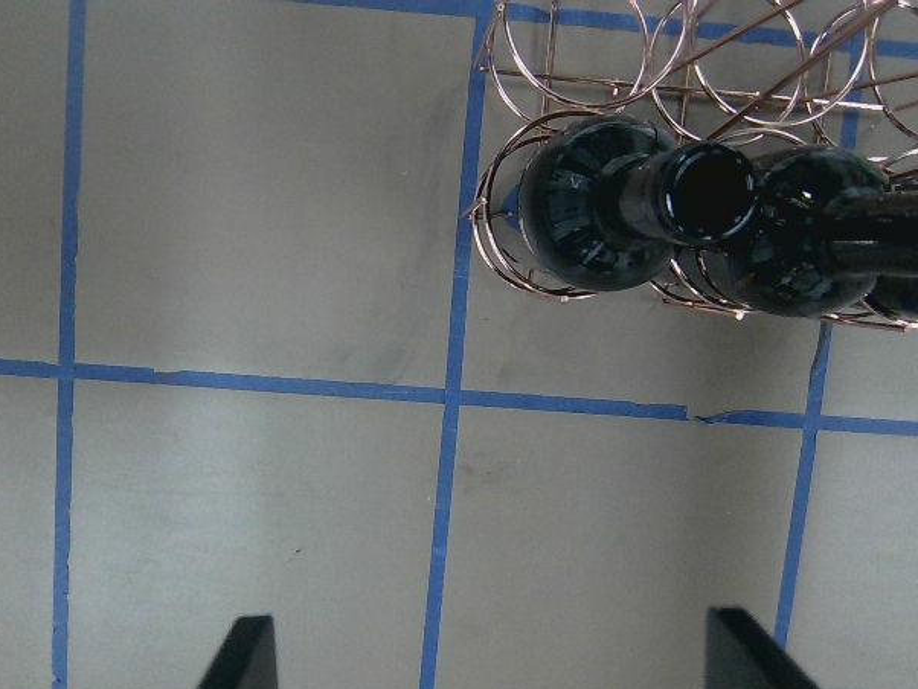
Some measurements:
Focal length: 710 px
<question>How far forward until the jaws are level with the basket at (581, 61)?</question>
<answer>30.1 centimeters</answer>
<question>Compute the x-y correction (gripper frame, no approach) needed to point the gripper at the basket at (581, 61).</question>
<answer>Right 7.8 centimeters and up 21.3 centimeters</answer>
